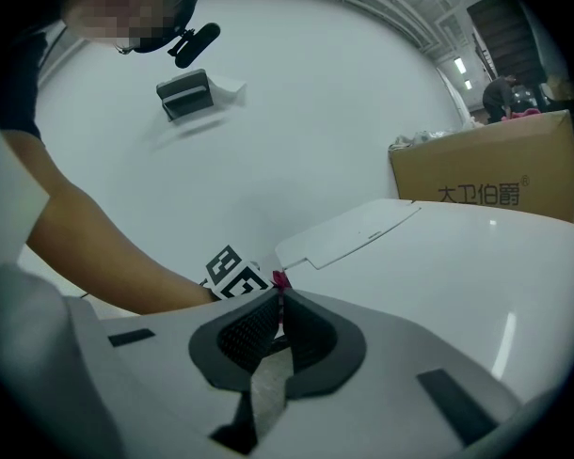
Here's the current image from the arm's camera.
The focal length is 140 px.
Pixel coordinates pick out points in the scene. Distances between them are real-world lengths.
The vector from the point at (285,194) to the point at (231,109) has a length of 34.2 centimeters.
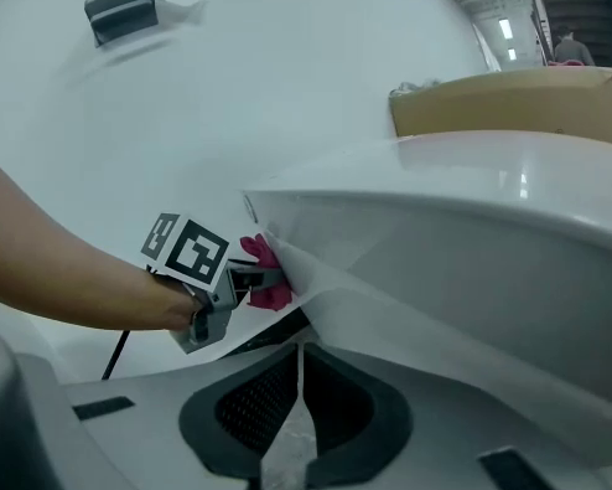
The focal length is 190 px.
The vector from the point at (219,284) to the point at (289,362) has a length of 14.2 centimeters.
